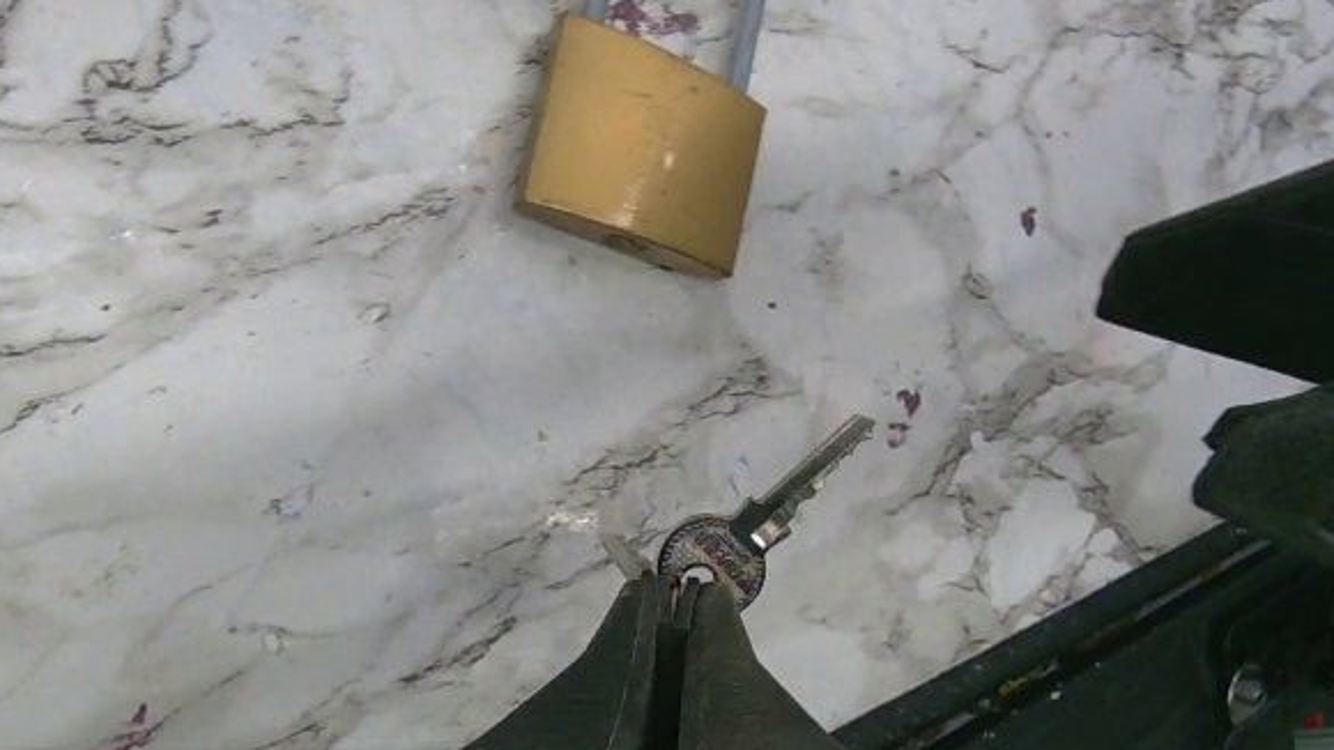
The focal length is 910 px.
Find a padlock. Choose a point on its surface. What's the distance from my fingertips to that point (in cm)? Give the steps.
Where the fingertips would meet: at (682, 604), depth ≈ 14.9 cm
Padlock: at (640, 157), depth ≈ 21.0 cm
Forward = object depth − fingertip depth = 21.0 − 14.9 = 6.1 cm
Right of the fingertips ≈ -1.3 cm
Down from the fingertips ≈ -9.6 cm
Distance = √(forward² + right² + down²) = √(6.1² + (-1.3)² + (-9.6)²) = 11.4 cm
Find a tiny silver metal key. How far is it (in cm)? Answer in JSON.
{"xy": [723, 546], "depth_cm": 14.8}
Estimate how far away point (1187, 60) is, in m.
0.338
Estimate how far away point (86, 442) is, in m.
0.174
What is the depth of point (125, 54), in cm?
17.1
